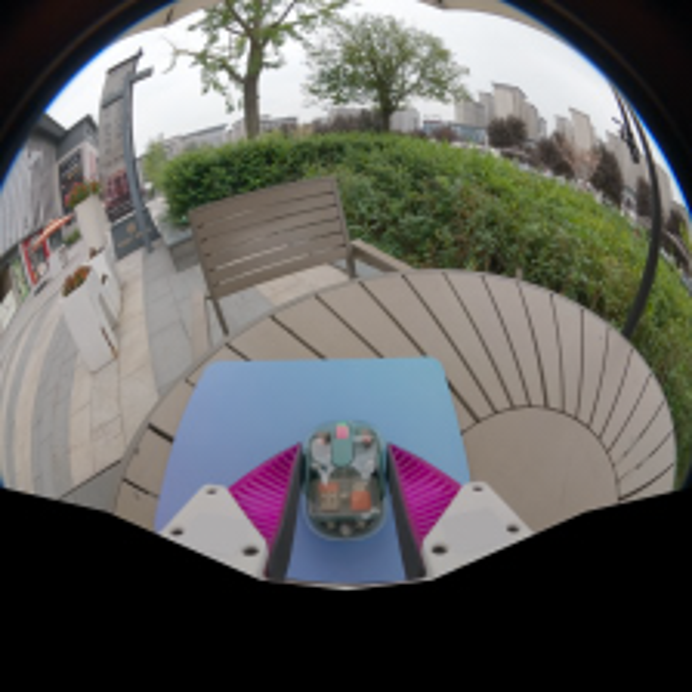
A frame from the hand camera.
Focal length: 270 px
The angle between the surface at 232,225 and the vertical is 27 deg.
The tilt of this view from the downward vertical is 47 deg.
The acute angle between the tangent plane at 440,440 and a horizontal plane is 0 deg.
